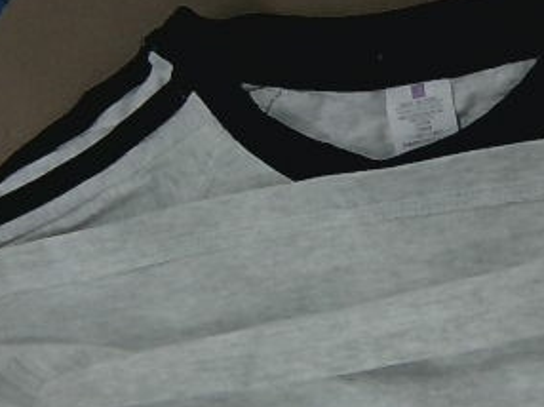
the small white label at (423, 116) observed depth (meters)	0.332
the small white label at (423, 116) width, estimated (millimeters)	26
